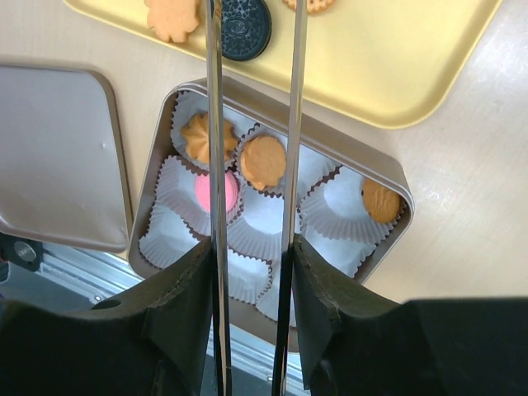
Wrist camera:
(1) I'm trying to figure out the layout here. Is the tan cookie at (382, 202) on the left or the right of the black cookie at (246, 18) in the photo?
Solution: Right
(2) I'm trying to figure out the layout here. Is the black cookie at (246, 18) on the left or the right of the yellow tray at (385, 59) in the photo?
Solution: Left
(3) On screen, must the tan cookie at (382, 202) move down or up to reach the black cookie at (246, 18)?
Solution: Up
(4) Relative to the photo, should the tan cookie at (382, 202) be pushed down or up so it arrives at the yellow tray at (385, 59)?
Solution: Up
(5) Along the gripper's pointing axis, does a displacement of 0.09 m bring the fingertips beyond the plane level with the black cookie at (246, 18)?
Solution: No
